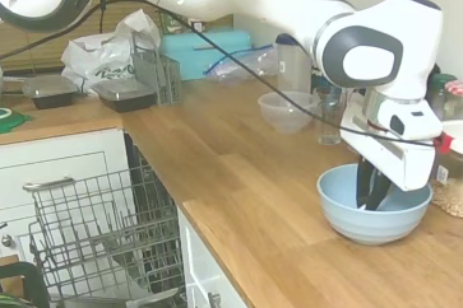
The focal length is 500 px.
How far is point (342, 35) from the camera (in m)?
0.640
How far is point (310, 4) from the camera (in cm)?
72.4
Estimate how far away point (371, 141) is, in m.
0.790
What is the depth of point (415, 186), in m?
0.730
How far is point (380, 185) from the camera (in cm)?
79.6
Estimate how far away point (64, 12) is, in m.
0.498
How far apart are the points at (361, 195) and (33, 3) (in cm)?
56.7
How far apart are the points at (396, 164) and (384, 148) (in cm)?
3.7
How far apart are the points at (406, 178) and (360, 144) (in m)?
0.128
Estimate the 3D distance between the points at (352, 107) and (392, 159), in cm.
13.1
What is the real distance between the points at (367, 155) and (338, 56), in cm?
20.4
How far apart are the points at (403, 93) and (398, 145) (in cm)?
7.6
